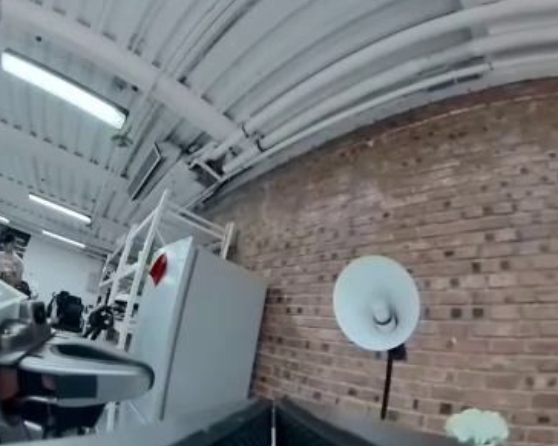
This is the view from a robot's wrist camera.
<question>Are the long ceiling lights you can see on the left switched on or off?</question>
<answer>Switched on</answer>
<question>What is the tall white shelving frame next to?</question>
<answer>A big pale fridge-like cabinet</answer>
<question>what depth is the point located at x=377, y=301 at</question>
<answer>378 millimeters</answer>
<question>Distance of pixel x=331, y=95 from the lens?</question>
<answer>1453 millimeters</answer>
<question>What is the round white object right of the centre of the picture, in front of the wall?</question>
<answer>It is a lamp with a wide white shade.</answer>
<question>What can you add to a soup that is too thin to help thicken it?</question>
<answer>A cornstarch slurry</answer>
